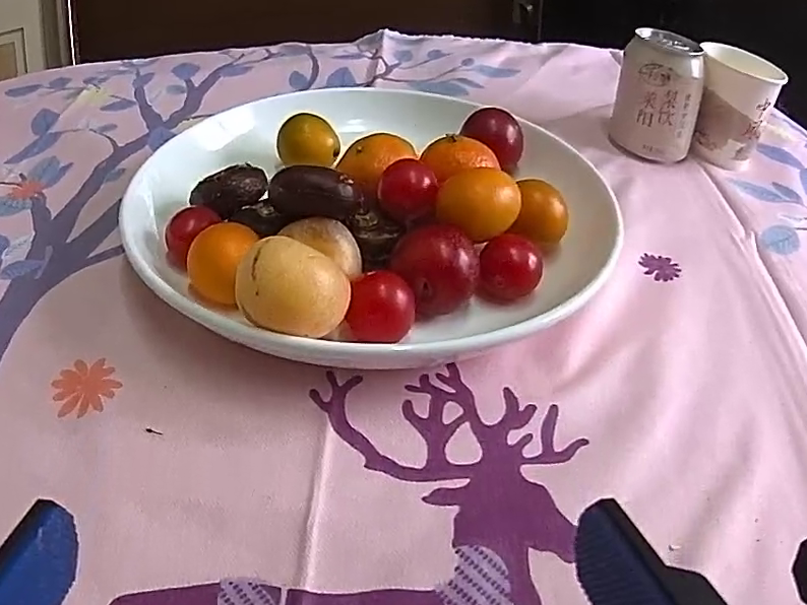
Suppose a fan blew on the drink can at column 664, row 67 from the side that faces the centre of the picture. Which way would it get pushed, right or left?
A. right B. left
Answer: A
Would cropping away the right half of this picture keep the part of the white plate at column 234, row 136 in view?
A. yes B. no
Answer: A
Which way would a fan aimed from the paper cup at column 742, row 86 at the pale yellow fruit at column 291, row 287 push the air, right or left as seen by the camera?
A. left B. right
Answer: A
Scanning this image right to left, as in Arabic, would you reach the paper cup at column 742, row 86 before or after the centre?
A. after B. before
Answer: B
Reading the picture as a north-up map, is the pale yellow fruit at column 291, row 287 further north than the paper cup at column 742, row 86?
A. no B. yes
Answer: A
